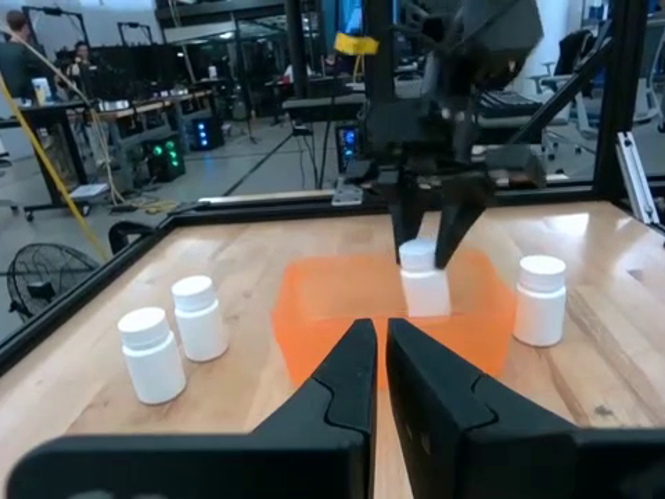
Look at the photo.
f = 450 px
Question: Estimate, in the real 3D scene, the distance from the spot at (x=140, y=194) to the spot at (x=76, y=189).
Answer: 0.519 m

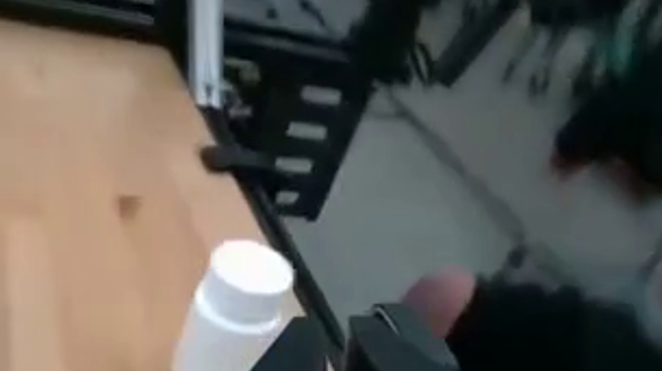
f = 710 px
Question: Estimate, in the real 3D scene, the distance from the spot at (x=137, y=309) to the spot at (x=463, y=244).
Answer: 1.898 m

